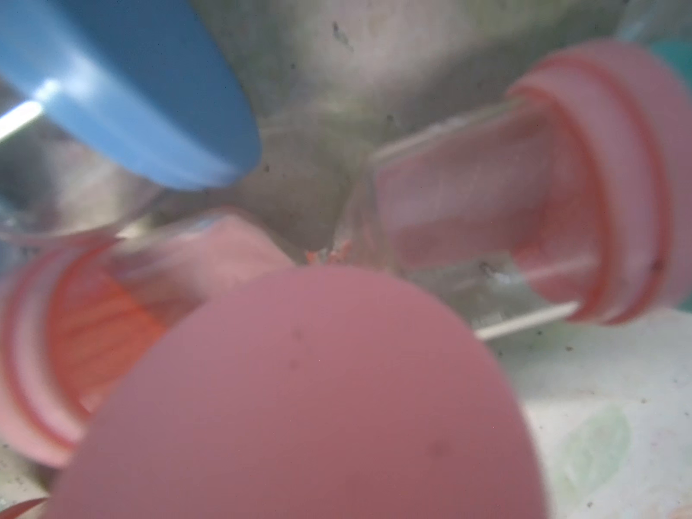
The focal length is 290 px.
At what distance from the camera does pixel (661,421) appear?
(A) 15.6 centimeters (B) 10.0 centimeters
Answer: B
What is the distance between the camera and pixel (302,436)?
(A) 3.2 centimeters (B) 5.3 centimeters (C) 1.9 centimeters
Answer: A
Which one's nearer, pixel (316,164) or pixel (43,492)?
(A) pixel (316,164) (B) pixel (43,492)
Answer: A
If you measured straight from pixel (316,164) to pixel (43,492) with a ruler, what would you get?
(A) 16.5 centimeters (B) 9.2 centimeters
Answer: A
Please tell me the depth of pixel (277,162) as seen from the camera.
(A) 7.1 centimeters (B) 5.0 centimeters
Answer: A
